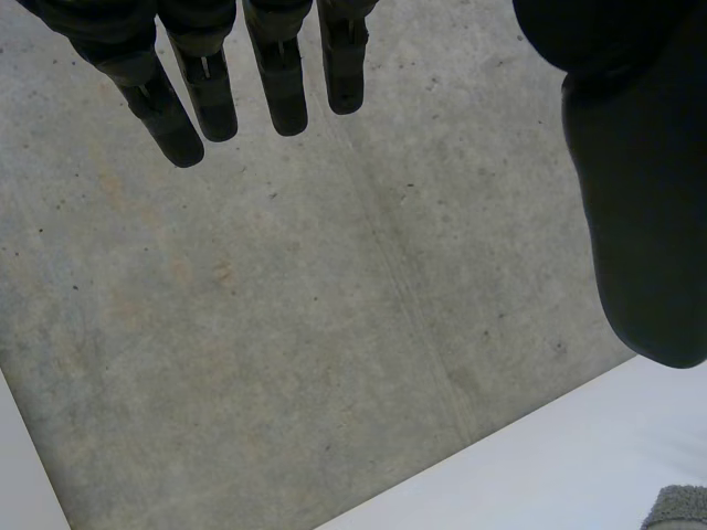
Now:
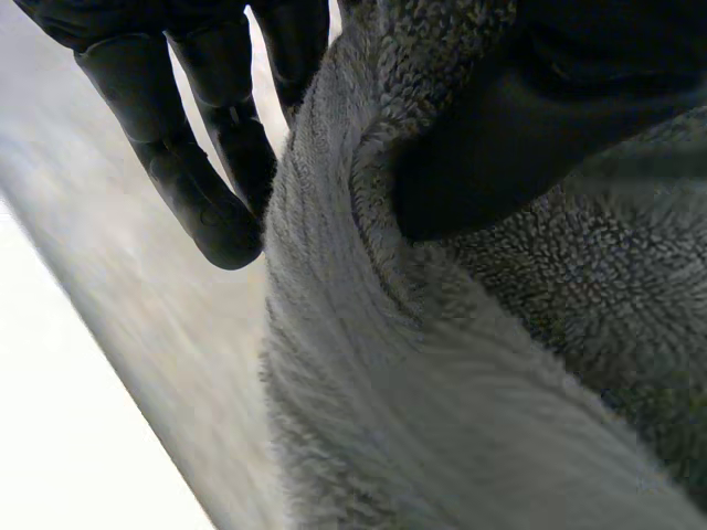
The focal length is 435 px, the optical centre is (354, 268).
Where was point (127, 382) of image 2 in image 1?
out of view
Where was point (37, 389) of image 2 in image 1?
out of view
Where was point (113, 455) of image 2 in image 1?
out of view
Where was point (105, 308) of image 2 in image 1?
out of view
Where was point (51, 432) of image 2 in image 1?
out of view
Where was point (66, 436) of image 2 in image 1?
out of view
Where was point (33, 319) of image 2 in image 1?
out of view
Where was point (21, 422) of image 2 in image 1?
out of view
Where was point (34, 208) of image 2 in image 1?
out of view
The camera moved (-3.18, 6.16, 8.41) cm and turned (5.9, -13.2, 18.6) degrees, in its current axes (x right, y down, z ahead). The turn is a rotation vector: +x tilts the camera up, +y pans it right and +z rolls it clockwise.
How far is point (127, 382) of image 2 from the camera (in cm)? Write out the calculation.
Match in image 1: out of view, so can't triangulate
Depth by eye ≈ 59.5 cm
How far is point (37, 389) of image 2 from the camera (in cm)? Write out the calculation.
Match in image 1: out of view, so can't triangulate
Depth by eye ≈ 59.0 cm
